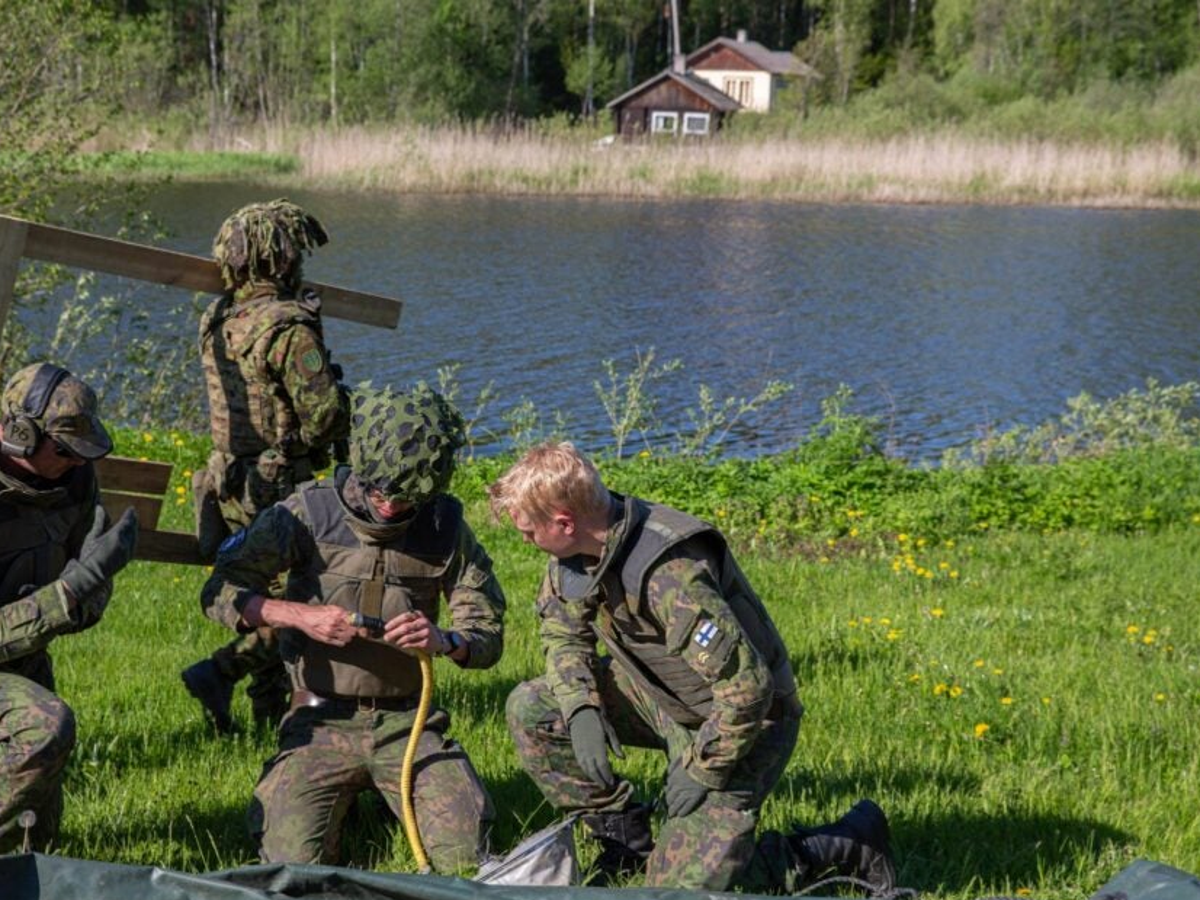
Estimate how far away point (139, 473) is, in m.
7.047
